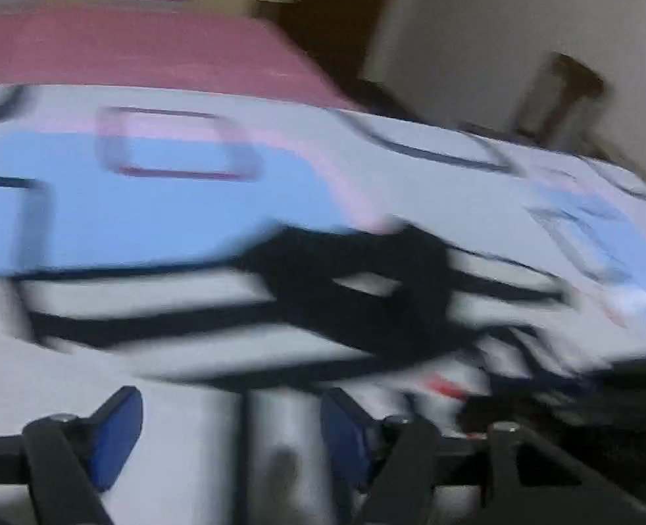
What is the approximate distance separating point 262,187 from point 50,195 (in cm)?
14.4

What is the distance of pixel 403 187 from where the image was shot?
41.9cm

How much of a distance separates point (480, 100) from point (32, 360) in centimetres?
290.5

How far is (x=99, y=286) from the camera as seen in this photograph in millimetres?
209

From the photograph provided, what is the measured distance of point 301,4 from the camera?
2814 mm

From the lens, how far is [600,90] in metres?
1.967

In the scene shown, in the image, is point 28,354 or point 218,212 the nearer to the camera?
point 28,354

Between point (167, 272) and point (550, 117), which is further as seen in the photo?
point (550, 117)

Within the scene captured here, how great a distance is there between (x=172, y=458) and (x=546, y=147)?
2.512 metres

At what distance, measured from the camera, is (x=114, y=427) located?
0.360 feet

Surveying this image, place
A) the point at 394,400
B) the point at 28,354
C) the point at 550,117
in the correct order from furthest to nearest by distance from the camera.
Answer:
1. the point at 550,117
2. the point at 394,400
3. the point at 28,354

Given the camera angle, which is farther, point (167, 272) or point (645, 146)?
point (645, 146)

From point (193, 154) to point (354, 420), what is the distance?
27.6cm

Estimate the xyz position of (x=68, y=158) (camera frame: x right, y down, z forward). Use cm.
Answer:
(-16.7, -7.2, 28.8)

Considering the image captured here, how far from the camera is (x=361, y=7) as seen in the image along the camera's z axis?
118.97 inches

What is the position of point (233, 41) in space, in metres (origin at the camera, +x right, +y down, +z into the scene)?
(-0.278, -0.748, 1.511)

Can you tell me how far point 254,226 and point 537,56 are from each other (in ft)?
8.433

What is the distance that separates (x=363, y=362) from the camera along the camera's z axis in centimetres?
23.4

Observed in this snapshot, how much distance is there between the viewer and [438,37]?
114.37 inches

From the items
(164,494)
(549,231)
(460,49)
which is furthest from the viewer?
(460,49)

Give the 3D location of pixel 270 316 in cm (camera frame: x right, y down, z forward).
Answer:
(-2.5, 2.6, 23.6)

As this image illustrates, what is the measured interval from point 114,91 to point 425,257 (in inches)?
11.90

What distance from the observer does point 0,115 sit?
30.3 centimetres
